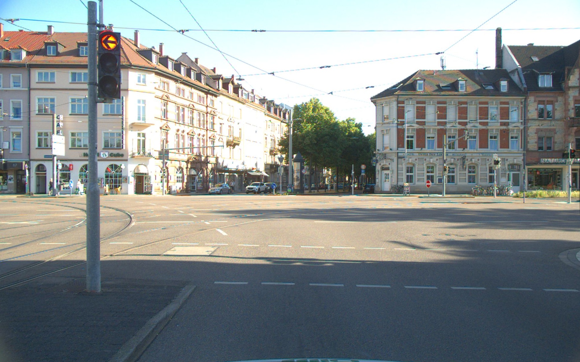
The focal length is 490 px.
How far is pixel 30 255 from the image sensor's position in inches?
360

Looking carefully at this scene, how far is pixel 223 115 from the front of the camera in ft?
259

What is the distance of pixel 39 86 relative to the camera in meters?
57.1

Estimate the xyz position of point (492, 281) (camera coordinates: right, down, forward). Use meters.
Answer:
(3.01, 1.50, 7.41)

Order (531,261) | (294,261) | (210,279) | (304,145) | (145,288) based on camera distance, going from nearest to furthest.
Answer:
1. (145,288)
2. (210,279)
3. (294,261)
4. (531,261)
5. (304,145)

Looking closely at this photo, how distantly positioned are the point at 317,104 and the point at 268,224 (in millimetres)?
56276

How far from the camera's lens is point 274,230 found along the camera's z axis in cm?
1364

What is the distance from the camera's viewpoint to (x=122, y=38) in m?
6.17

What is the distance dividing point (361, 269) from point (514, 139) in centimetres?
5687

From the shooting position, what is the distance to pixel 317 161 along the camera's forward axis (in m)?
76.7

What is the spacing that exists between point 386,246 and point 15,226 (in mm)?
11091

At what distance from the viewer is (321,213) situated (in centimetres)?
2016

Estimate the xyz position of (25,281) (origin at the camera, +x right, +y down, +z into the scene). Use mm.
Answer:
(-3778, 1382, 6843)

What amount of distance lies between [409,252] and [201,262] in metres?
4.35

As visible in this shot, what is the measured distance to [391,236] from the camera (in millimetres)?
12877

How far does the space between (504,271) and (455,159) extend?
52.2 m

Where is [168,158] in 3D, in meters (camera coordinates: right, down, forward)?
(-15.03, -2.25, 58.06)

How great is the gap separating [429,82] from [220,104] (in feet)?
110

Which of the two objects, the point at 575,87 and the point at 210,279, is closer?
the point at 210,279

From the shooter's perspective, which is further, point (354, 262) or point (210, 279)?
point (354, 262)

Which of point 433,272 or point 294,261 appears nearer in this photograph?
point 433,272

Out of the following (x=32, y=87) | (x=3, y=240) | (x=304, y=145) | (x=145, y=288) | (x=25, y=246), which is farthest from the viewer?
(x=304, y=145)

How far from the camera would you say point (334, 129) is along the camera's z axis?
6930cm
